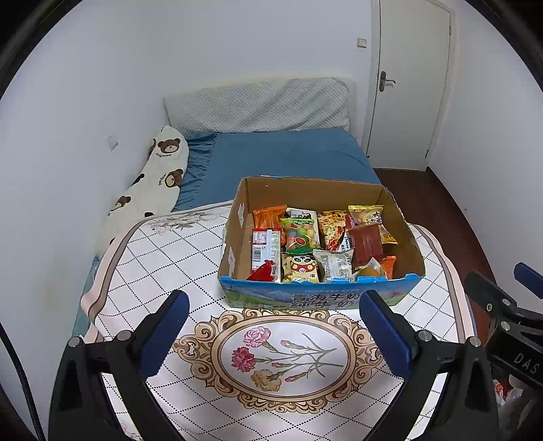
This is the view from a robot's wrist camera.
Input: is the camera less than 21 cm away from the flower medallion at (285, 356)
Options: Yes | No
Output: No
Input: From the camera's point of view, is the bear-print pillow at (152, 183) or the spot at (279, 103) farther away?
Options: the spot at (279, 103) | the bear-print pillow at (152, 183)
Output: the spot at (279, 103)
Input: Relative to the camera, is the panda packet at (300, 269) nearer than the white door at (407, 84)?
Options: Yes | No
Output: Yes
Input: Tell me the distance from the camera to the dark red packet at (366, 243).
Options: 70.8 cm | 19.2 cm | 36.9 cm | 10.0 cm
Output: 36.9 cm
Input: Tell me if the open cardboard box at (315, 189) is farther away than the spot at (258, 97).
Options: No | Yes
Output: No
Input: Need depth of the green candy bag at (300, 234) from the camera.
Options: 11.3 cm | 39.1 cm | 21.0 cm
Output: 39.1 cm
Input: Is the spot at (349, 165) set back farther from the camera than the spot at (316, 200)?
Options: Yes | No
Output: Yes
